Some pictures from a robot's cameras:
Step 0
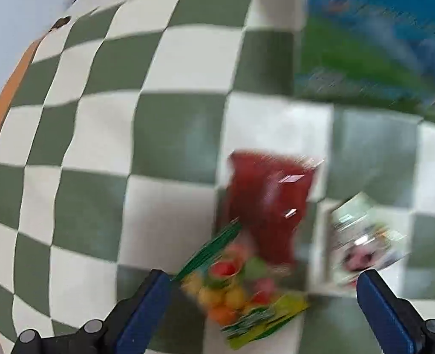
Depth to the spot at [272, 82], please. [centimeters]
19.1 centimetres.
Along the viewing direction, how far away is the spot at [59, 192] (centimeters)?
23.0 centimetres.
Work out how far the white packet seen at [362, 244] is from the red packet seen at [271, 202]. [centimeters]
7.4 centimetres.
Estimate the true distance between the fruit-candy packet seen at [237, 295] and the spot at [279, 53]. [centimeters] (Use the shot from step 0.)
19.3 centimetres.
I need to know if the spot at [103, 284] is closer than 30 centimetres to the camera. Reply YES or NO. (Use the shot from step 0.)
YES.
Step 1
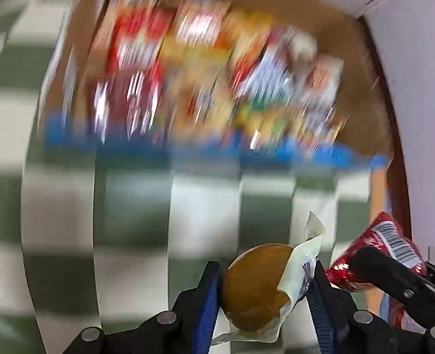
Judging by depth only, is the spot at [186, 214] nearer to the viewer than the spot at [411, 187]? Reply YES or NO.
YES.
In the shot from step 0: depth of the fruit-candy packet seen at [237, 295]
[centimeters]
17.2 centimetres.
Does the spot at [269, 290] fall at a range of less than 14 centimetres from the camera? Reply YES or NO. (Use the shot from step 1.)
YES.
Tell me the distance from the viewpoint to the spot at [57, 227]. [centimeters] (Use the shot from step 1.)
20.2 centimetres.
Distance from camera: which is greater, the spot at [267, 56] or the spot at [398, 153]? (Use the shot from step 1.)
The spot at [398, 153].
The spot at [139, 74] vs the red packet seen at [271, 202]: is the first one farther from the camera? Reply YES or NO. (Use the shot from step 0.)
YES.
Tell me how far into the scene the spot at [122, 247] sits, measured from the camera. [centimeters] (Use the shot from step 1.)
22.3 centimetres.
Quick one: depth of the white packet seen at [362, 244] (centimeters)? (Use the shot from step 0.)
16.1 centimetres.
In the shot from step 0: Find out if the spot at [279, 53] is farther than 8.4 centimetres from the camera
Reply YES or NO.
YES.
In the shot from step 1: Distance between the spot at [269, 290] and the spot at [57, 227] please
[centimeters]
20.3 centimetres.
